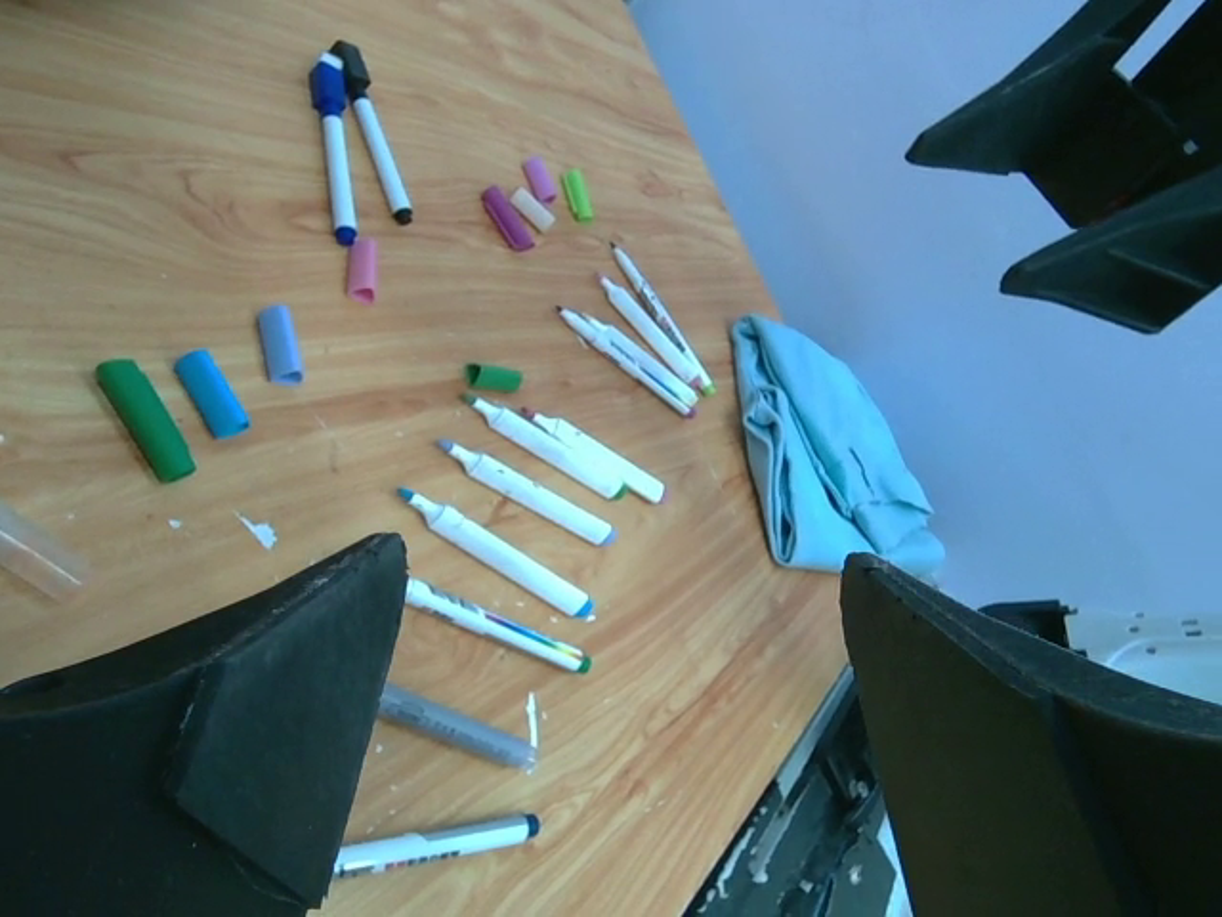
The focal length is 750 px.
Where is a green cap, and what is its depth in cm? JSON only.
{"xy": [128, 390], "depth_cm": 23.5}
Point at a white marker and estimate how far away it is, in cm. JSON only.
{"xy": [516, 428], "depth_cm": 37.4}
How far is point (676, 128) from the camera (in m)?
0.777
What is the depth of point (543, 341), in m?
0.438
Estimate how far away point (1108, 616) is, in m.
0.477
